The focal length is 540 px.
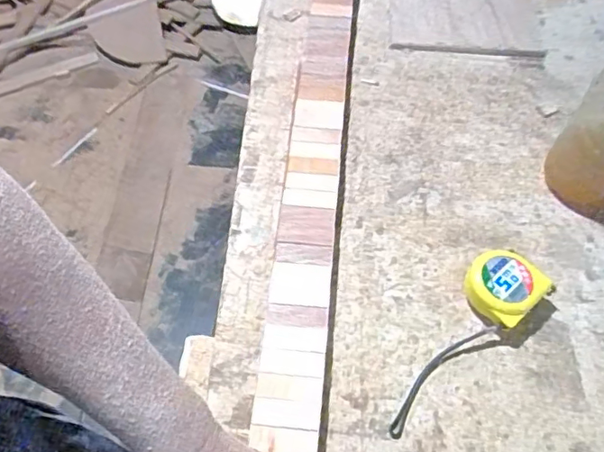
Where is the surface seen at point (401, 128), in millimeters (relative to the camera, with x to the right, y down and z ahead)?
(120, -118, 652)

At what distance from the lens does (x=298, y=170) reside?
1.935 ft

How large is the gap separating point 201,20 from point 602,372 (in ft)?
5.902

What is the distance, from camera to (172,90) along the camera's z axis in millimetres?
1799

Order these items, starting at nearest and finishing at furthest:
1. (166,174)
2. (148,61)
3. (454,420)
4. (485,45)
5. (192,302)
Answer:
1. (454,420)
2. (485,45)
3. (192,302)
4. (166,174)
5. (148,61)

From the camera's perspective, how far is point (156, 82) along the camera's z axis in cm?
180.3

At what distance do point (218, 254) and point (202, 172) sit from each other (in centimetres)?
29.0

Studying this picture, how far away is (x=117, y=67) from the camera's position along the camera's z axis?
1.835 m

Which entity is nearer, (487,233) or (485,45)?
(487,233)

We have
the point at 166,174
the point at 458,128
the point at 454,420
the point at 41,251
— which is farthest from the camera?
the point at 166,174

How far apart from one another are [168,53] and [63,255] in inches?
66.98

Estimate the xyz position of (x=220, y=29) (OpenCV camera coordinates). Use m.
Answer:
(-0.290, -0.701, 1.931)

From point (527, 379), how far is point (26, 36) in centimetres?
195.8

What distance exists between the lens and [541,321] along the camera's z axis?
1.705ft

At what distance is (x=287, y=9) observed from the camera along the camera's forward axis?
0.769 meters

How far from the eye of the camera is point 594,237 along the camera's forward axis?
57.1cm

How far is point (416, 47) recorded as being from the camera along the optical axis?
72.9 centimetres

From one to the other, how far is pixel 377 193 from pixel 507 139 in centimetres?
17.6

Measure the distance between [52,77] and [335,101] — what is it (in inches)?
58.33

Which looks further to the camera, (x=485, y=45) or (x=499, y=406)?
(x=485, y=45)

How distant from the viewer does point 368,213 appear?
58.8cm

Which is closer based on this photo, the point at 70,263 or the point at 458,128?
the point at 70,263

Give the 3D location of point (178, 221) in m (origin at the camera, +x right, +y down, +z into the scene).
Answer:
(-0.354, -0.014, 1.549)
